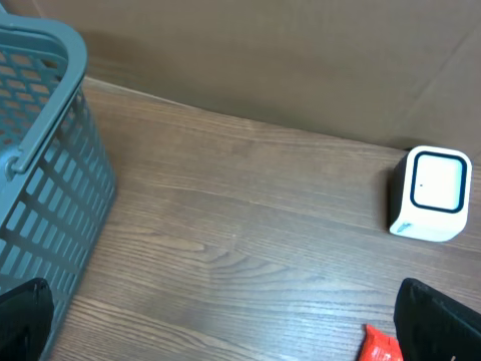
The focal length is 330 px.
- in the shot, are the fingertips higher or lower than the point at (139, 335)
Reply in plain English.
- In the shot, the fingertips appear higher than the point at (139, 335).
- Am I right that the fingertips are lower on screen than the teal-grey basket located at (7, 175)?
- Yes.
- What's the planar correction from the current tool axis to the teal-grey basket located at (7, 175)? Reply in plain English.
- To line the gripper up with the teal-grey basket located at (7, 175) in its own frame, it should move 181 mm to the left and 45 mm down.
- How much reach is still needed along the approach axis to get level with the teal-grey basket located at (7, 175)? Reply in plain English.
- Ignoring sideways offset, the teal-grey basket located at (7, 175) is ahead of the fingertips along the tool axis by 179 mm.
